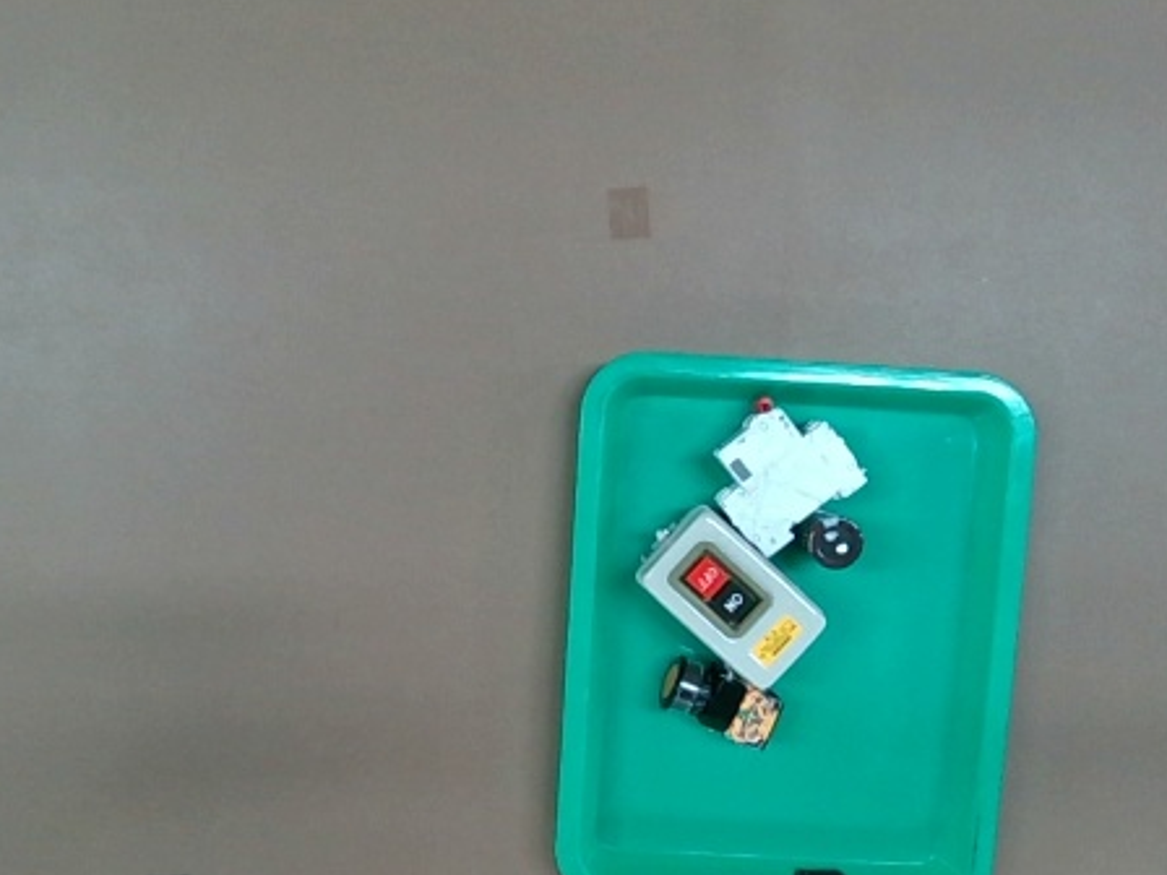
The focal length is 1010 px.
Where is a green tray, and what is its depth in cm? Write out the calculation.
Location: (608, 654)
Edges: (566, 625), (1014, 653)
Apparent span = sqrt((1014 - 566)**2 + (653 - 625)**2) = 449 px
True span ~ 26.5 cm
Depth = focal length * true span / apparent span = 1010 * 26.5 / 449 = 59.6 cm
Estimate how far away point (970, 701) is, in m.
0.607
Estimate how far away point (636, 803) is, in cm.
62.7
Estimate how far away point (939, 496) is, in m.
0.608
